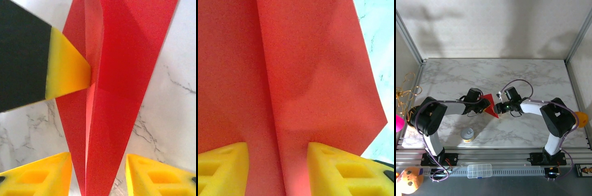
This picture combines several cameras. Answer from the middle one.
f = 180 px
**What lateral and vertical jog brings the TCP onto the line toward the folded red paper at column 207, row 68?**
Left by 25 mm and up by 49 mm

